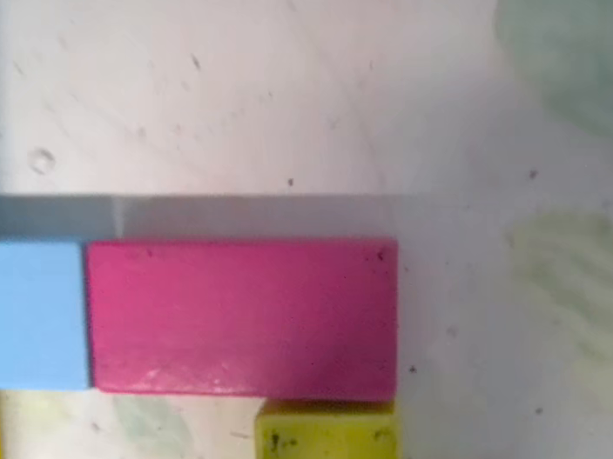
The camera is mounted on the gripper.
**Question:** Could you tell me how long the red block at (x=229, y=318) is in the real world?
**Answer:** It measures roughly 5.9 centimetres.

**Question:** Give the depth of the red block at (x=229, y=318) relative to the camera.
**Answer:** 11.2 centimetres, roughly.

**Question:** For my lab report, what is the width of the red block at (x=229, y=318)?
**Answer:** 2.8 centimetres or so.

